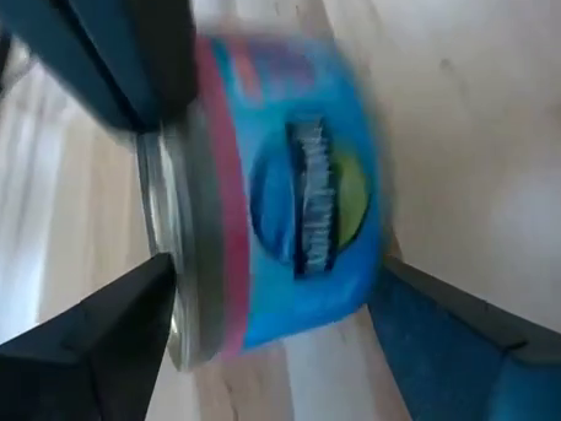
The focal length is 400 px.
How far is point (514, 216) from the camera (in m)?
0.10
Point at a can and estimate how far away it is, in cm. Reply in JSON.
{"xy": [264, 201], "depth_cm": 8.4}
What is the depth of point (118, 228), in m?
0.22
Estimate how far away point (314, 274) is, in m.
0.09
